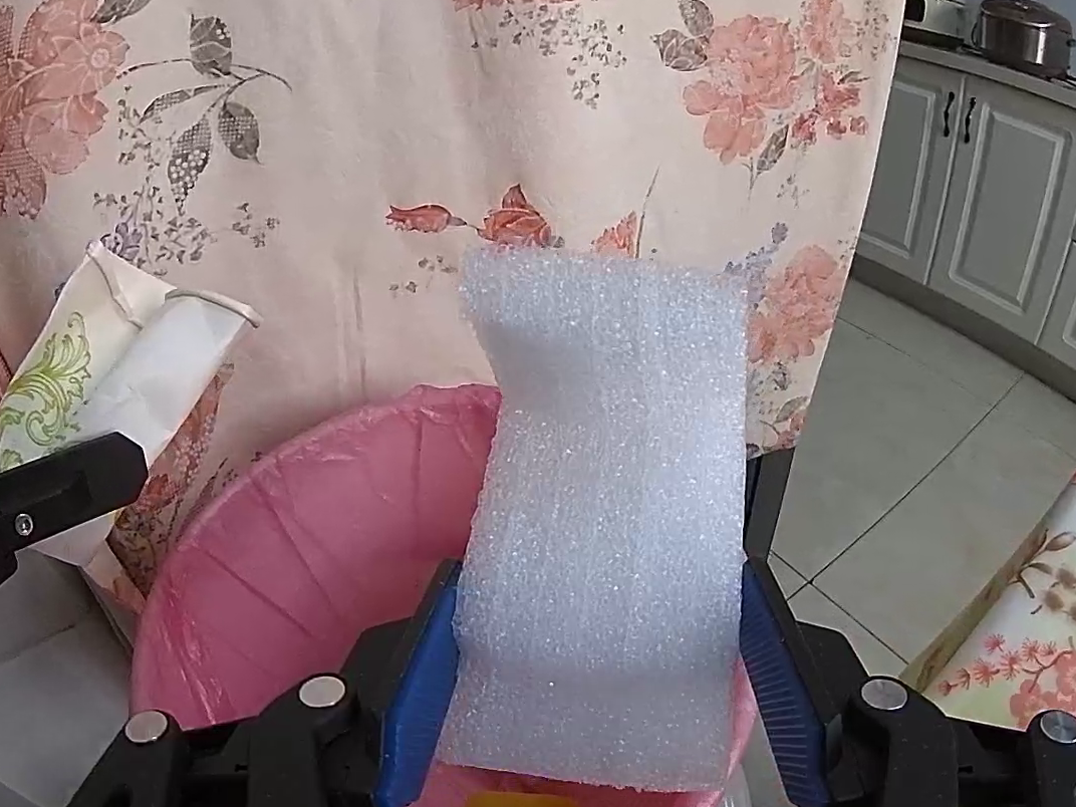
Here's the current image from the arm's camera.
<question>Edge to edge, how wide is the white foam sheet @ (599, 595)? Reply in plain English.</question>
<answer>Around 4.9 cm, I'd say.</answer>
